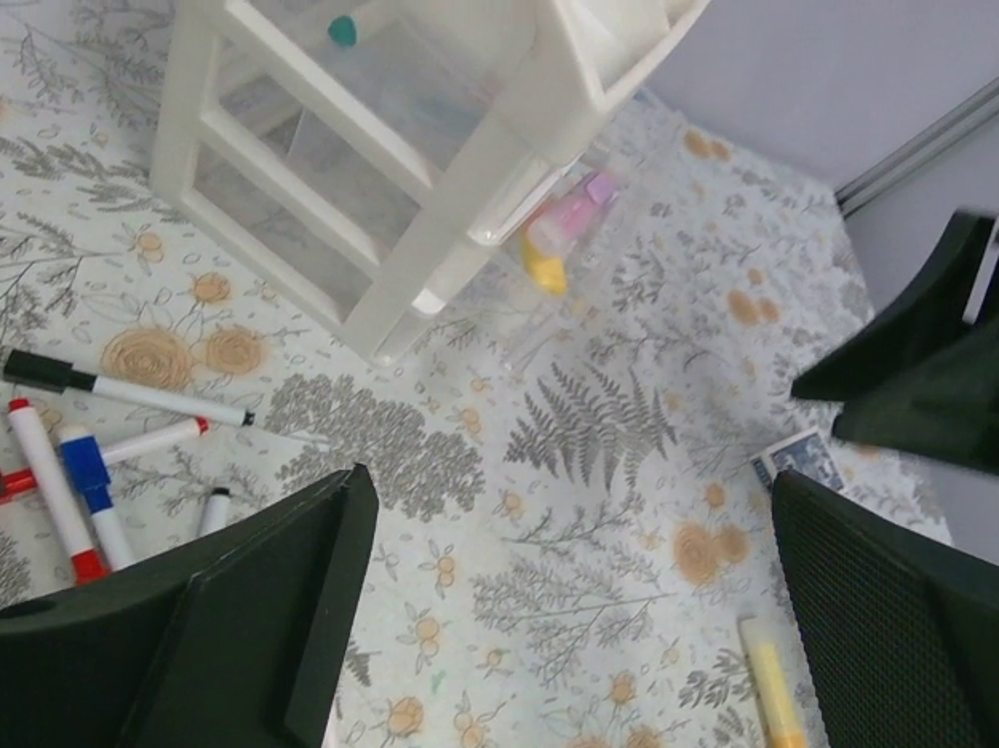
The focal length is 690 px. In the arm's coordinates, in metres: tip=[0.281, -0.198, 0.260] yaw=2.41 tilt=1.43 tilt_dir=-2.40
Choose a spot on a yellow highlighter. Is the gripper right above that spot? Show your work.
Yellow highlighter: pixel (756, 648)
Going straight down, the gripper lands at: (277, 642)
Error right in the image ≈ 0.319 m
Error up in the image ≈ 0.026 m
Image right, in the arm's axes = (cos(yaw), sin(yaw)) = (cos(2.41), sin(2.41)) = (-0.744, 0.668)
Image up, in the arm's axes = (-sin(yaw), cos(yaw)) = (-0.668, -0.744)
Move = error right × image right + error up × image up = 0.319 × (-0.744, 0.668) + 0.026 × (-0.668, -0.744) = (-0.255, 0.194) m
Goal = tip + move = (0.281, -0.198) + (-0.255, 0.194) = (0.026, -0.004) m
Distance to move = √((-0.255)² + 0.194²) = 0.320 m
Lined up (within 0.02 m)? 0.320 ≥ 0.02, so no
